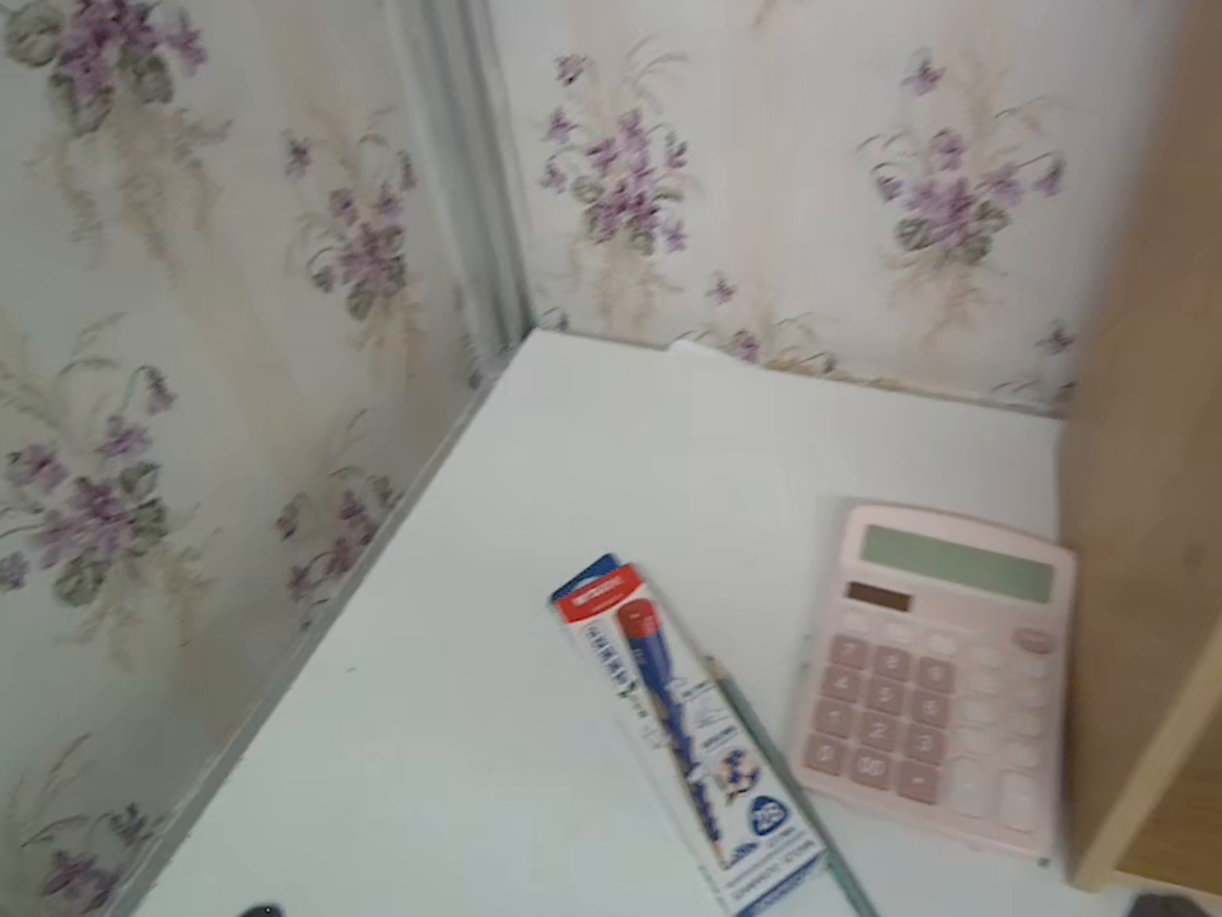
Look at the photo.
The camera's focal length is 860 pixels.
[request] Need the small box's length.
1) 19 cm 2) 48 cm 3) 30 cm 4) 75 cm
[reply] 1
[request] What's the minimum gripper opening that fits around the small box?
1) 3 cm 2) 5 cm
[reply] 2
[request] Along the viewing direction, how far away is the small box?
1) 135 cm 2) 38 cm 3) 256 cm 4) 72 cm
[reply] 2
